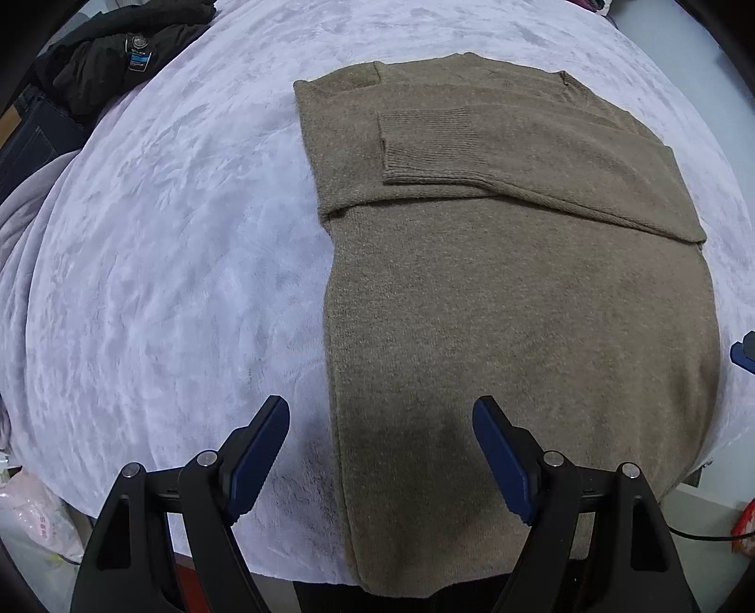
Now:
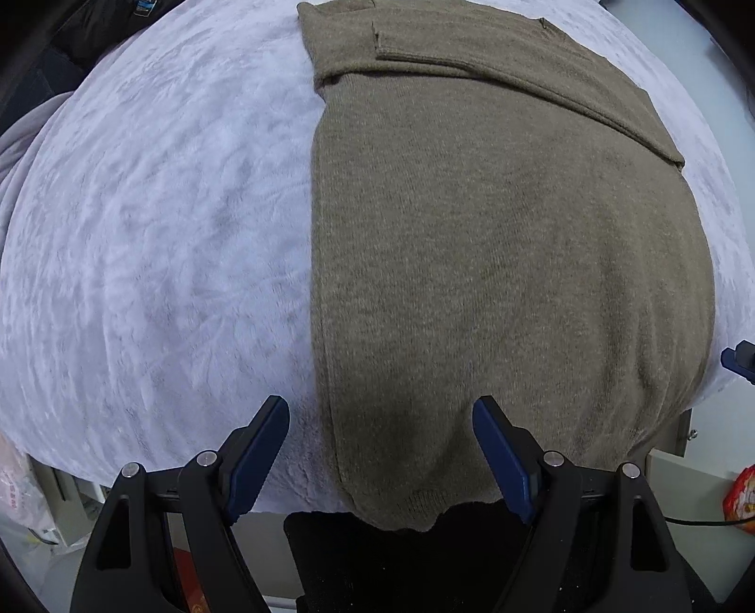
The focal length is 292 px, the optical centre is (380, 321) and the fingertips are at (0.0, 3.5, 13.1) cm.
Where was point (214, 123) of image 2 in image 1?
[223, 261]
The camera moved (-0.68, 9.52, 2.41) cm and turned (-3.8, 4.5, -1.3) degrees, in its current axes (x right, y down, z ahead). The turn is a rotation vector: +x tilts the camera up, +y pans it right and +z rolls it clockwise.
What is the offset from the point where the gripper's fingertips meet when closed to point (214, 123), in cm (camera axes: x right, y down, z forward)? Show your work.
In image 1: (223, 261)
Lens distortion: too large to triangulate
Estimated depth ≈ 16.1 cm
Right of the camera ≈ -12.9 cm
Down from the camera ≈ -15.4 cm
Offset = (right, down, depth) - fingertips = (-12.9, -15.4, 16.1) - (0.0, 3.5, 13.1) = (-12.9, -18.9, 3.0) cm
If I closed now, would that point be between the fingertips? no
